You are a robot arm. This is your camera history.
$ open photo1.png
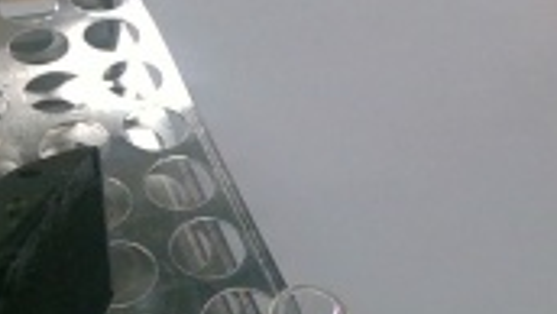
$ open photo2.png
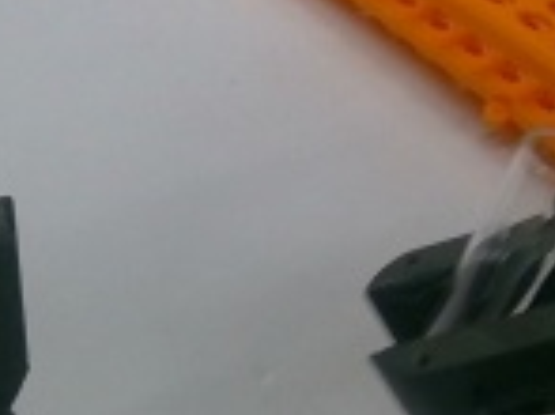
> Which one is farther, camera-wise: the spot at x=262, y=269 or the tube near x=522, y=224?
The spot at x=262, y=269
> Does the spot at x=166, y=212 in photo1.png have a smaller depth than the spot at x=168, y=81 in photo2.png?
Yep
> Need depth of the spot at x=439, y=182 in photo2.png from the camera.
Around 13.7 inches
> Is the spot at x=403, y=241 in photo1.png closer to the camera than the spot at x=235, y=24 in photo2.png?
Yep
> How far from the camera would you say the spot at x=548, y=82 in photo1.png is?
Around 14.2 inches
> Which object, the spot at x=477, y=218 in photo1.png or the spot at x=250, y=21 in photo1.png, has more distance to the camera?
The spot at x=250, y=21 in photo1.png
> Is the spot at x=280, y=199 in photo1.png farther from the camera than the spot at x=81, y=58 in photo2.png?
Nope
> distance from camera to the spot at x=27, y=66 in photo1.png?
Around 8.8 inches
